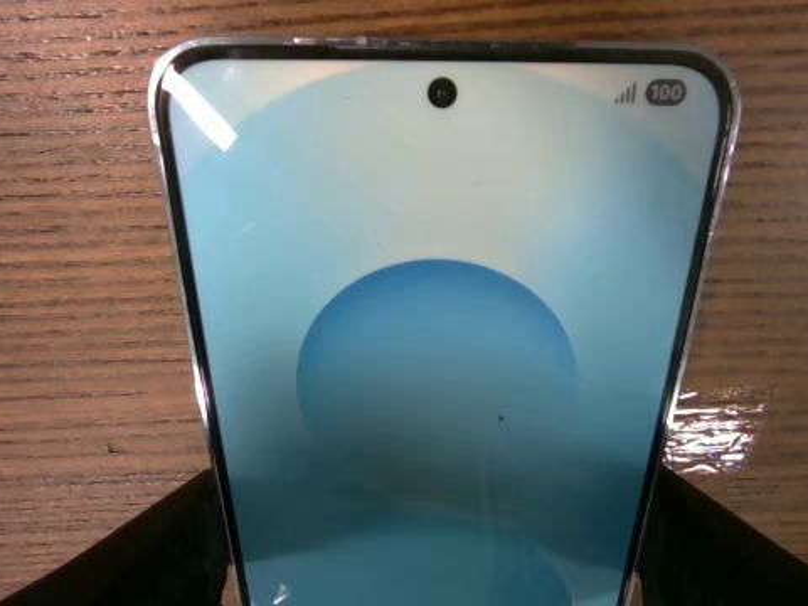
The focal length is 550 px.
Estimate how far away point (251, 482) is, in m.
0.087
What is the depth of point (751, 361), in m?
0.088
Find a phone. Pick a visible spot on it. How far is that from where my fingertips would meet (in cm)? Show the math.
Where the fingertips would meet: at (426, 498), depth ≈ 9.5 cm
Phone: at (443, 196), depth ≈ 6.8 cm
Ahead = object depth − fingertip depth = 6.8 − 9.5 = -2.7 cm
Right of the fingertips ≈ 0.2 cm
Down from the fingertips ≈ -4.7 cm
Distance = √(ahead² + right² + down²) = √((-2.7)² + 0.2² + (-4.7)²) = 5.4 cm
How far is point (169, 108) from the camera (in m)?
0.066
